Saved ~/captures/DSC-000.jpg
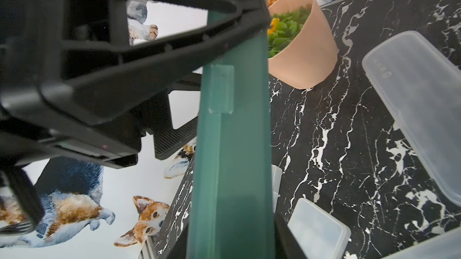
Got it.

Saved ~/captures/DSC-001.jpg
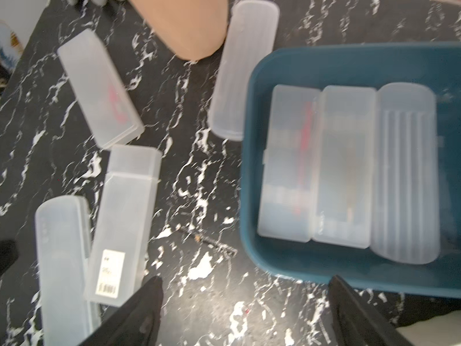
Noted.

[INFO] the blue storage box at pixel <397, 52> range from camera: 23.0 cm
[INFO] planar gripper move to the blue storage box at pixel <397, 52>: 17.8 cm right and 10.6 cm up
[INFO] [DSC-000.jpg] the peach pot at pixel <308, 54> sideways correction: 10.7 cm right
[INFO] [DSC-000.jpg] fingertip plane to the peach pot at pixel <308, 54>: 24.1 cm
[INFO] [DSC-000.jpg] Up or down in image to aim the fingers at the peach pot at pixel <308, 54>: up
